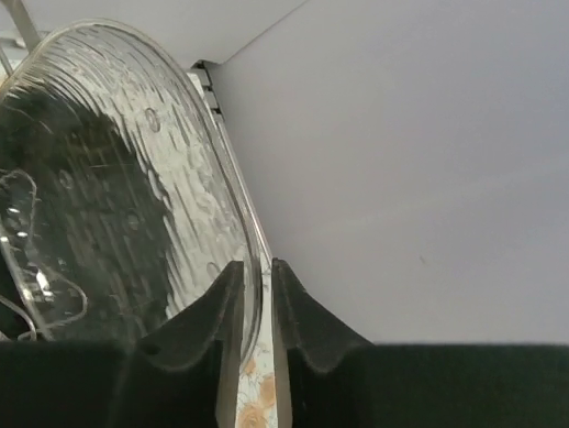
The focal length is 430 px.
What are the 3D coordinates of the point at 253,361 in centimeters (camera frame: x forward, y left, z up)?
(42.8, 3.1, -14.6)

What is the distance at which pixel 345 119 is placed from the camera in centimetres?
47.1

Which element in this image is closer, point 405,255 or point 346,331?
point 346,331

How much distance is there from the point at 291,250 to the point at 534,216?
10.14 inches

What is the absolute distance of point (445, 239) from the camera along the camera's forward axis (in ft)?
1.449

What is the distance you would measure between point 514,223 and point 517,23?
0.577ft

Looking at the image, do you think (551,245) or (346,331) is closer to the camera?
(346,331)

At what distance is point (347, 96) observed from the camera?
465mm

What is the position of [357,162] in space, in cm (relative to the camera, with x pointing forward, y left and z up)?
(47.2, -7.8, 5.6)

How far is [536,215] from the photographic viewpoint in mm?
399

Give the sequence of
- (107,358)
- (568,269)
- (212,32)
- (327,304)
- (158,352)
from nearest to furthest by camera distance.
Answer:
(107,358) → (158,352) → (568,269) → (212,32) → (327,304)

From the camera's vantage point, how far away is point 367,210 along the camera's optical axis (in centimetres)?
47.7

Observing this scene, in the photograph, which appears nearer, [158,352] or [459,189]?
[158,352]

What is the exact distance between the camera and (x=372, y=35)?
17.36 inches

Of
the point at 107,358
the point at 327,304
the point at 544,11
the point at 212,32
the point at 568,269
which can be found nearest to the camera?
the point at 107,358

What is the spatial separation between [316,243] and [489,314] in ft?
0.632

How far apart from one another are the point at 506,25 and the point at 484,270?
0.223 metres

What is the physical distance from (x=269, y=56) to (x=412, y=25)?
0.533ft

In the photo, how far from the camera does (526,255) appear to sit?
40.9 cm

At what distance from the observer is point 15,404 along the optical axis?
0.030m

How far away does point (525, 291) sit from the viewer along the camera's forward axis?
1.359 ft

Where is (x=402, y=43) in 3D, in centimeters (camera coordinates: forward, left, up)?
(42.8, -11.6, 16.7)

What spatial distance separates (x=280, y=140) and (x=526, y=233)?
0.273 meters
